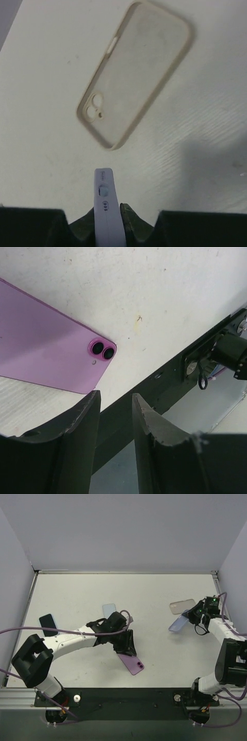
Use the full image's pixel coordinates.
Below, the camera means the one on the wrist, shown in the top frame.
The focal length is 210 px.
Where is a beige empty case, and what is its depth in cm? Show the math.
Location: (136, 72)
Opposite edges: (98, 142), (168, 9)
Apparent size = sqrt((168 - 98)^2 + (142 - 9)^2) = 150 px
Actual size: about 15.0 cm
Depth = focal length * actual size / apparent size = 210 * 15.0 / 150 = 21.0 cm
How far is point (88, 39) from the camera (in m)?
0.233
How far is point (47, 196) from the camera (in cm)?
32.9
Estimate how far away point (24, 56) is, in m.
0.313
